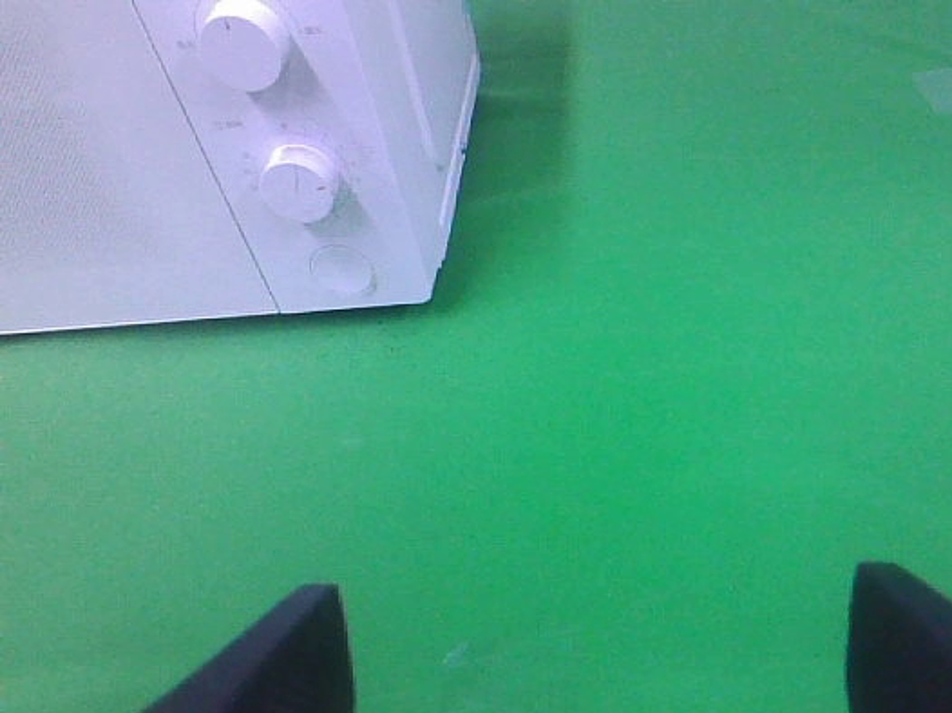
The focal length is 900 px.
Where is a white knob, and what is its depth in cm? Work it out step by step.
Location: (299, 185)
Edge pixels: (286, 218), (313, 147)
Size in the image = sqrt((313 - 286)^2 + (218 - 147)^2) = 76 px
Real size ≈ 3.9 cm
Distance from the camera = focal length * real size / size in the image = 900 * 3.9 / 76 = 46.2 cm
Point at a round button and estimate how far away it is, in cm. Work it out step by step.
Location: (339, 270)
Edge pixels: (312, 270), (373, 270)
Size in the image = 373 - 312 = 61 px
Real size ≈ 3.5 cm
Distance from the camera = focal length * real size / size in the image = 900 * 3.5 / 61 = 51.6 cm
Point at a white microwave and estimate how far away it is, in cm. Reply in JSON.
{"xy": [214, 158], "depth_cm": 46.1}
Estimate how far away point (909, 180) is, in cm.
59.3
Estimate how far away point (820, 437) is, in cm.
45.4
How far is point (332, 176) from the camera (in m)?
0.459
